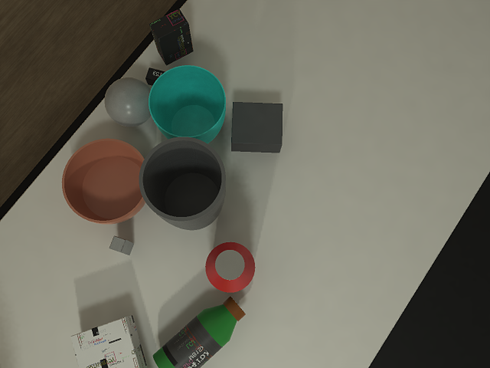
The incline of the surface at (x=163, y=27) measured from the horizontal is 0 degrees.
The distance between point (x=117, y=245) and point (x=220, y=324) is 0.159 meters.
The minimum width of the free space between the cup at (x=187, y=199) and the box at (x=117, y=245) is 0.051 meters.
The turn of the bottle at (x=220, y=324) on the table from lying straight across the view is 41 degrees.
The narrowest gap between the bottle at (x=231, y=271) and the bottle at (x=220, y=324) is 0.004 meters.
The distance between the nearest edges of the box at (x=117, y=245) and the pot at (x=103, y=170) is 0.017 meters.
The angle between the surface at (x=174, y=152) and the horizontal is 89 degrees.
